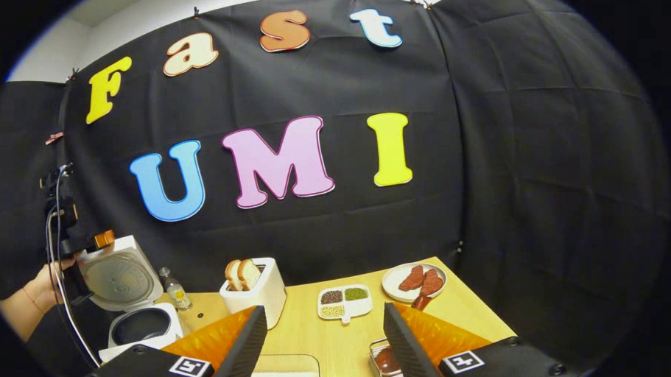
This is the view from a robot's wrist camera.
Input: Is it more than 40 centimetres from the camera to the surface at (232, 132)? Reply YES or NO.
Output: YES
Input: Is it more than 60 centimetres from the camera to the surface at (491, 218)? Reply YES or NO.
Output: YES
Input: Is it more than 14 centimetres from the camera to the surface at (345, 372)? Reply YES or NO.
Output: YES
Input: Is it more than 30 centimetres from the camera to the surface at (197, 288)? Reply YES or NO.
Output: YES
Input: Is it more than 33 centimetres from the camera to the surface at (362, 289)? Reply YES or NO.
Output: YES
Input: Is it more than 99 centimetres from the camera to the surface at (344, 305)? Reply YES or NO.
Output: NO
